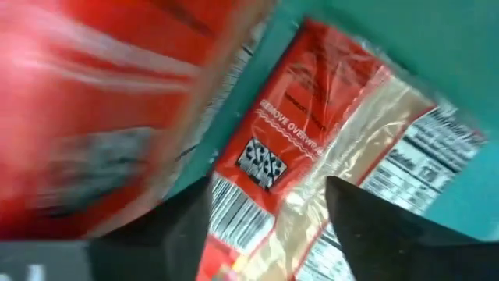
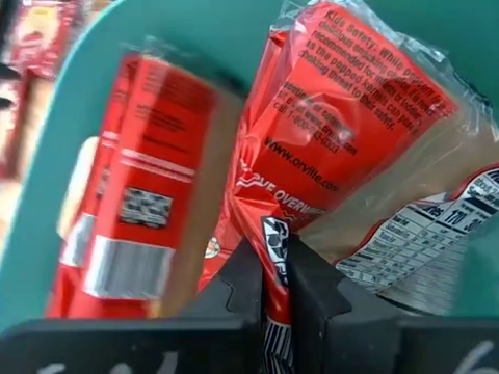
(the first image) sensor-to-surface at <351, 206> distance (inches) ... 3.3
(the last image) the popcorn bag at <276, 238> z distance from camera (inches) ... 3.5
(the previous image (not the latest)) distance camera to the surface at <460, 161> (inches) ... 5.2
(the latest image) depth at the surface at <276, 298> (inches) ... 3.2
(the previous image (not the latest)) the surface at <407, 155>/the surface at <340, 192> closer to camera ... surface at <340, 192>
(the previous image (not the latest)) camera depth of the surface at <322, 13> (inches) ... 5.1
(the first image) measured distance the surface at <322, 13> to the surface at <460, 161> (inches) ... 4.2
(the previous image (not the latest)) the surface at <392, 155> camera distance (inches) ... 5.4
